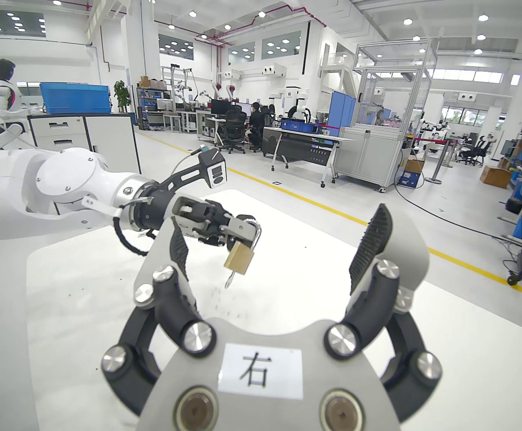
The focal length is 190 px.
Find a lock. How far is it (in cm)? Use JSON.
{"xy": [238, 260], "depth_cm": 24.5}
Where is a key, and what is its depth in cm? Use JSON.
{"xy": [230, 281], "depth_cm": 35.4}
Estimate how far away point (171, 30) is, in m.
5.729
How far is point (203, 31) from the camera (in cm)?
617.5
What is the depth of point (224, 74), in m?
6.782
